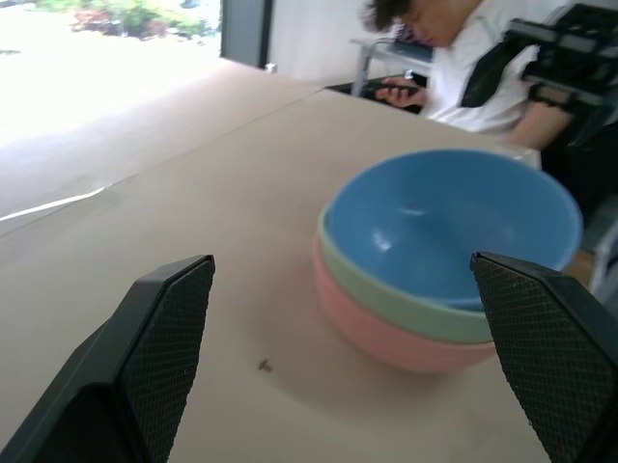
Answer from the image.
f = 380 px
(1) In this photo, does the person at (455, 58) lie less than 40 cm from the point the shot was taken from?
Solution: No.
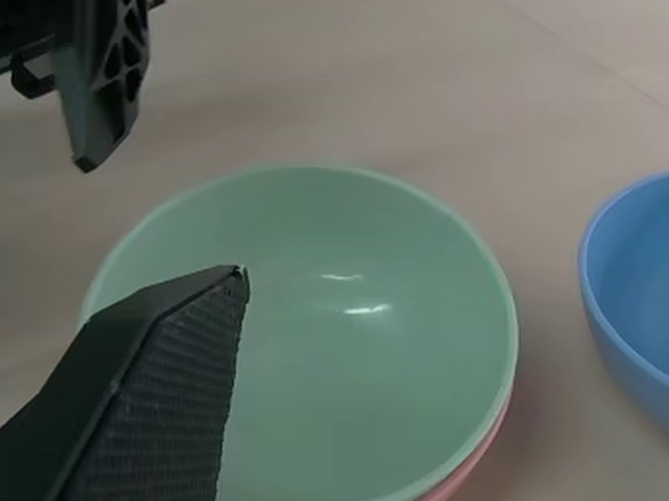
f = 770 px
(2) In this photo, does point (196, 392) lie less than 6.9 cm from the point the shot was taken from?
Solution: No.
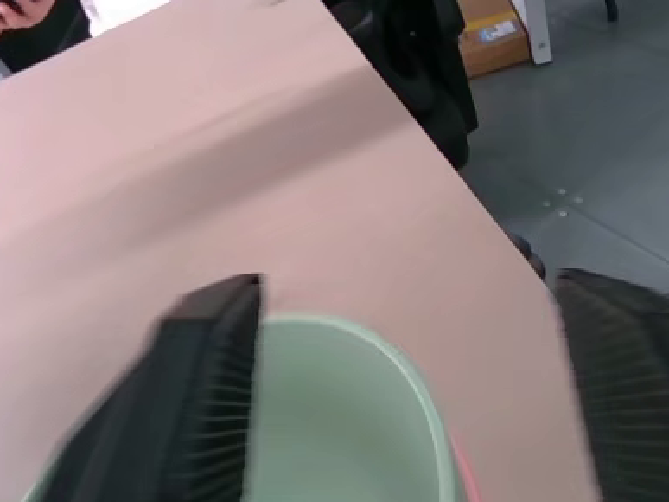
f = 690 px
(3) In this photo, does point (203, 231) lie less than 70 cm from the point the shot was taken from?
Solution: Yes.
